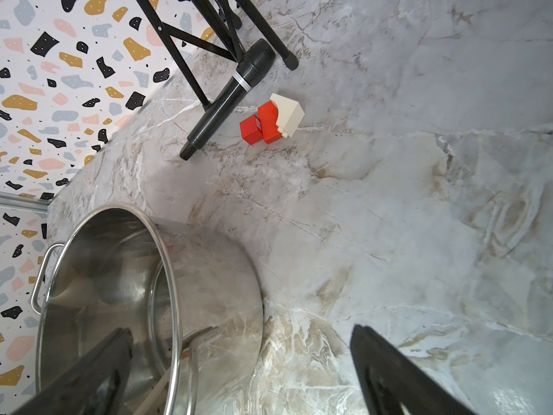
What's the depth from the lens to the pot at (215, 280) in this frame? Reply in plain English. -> From where the picture was taken, the pot at (215, 280) is about 24.9 centimeters away.
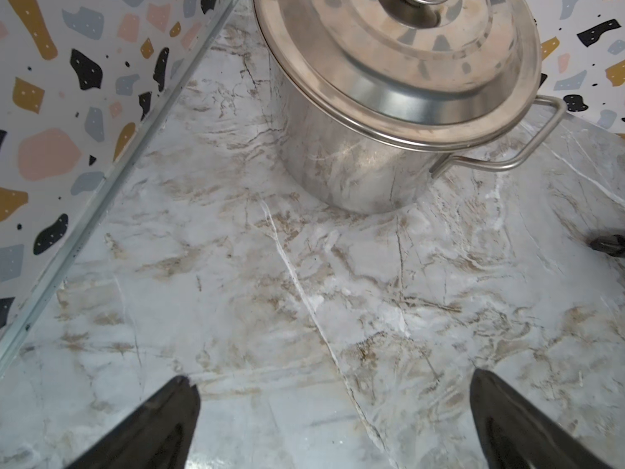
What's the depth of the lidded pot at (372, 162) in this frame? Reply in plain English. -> From where the picture was taken, the lidded pot at (372, 162) is about 26.2 centimeters away.
